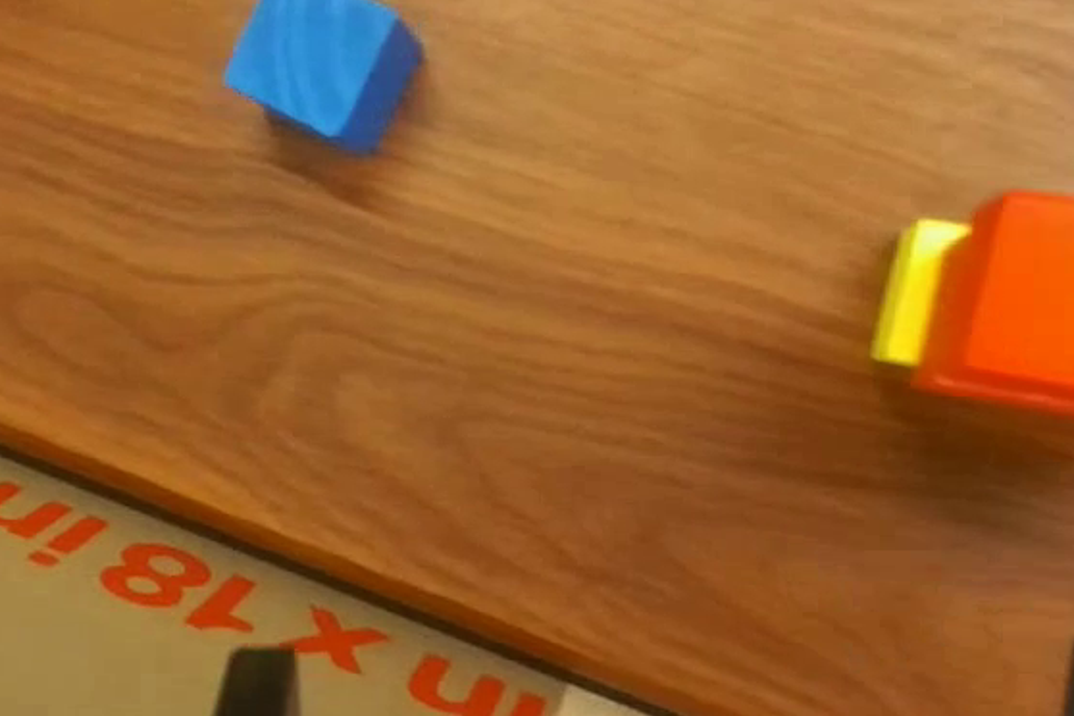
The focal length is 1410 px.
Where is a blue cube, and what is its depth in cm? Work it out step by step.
Location: (324, 60)
Opposite edges: (251, 21), (401, 96)
Size in the image = √((401 - 251)² + (96 - 21)²) = 168 px
Physical size ≈ 3.6 cm
Distance from the camera = focal length · physical size / size in the image = 1410 · 3.6 / 168 = 30.2 cm
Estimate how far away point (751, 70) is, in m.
0.313
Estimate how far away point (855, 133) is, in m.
0.310
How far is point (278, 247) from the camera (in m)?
0.339
